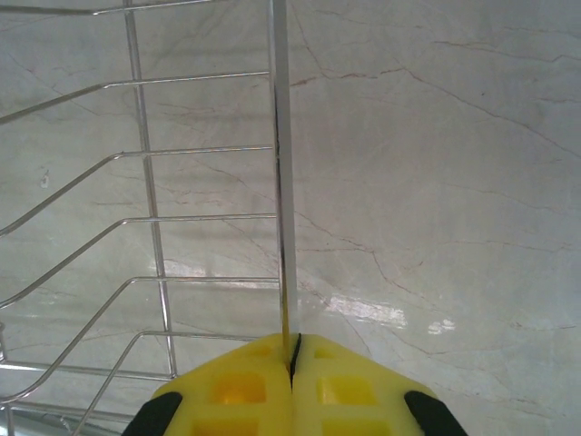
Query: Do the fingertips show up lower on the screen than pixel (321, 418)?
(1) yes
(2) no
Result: 2
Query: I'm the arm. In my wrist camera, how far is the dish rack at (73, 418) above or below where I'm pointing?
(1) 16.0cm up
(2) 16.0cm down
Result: 2
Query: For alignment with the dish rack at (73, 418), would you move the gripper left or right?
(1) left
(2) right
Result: 1
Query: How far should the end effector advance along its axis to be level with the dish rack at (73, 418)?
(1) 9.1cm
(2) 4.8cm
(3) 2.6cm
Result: 1
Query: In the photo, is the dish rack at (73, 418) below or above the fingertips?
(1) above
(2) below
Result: 2
